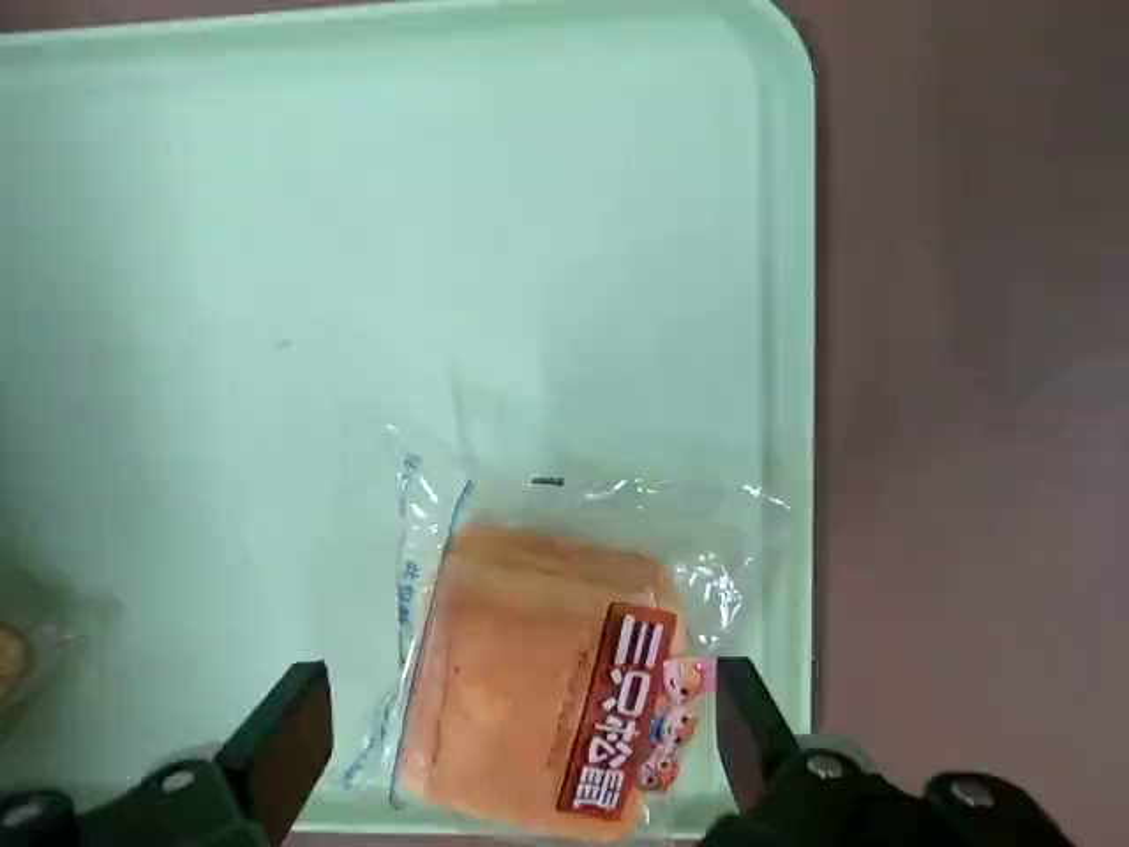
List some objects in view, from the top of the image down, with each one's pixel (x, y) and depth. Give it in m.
light green tray: [235, 253]; 0.222 m
packaged sandwich bread: [560, 637]; 0.195 m

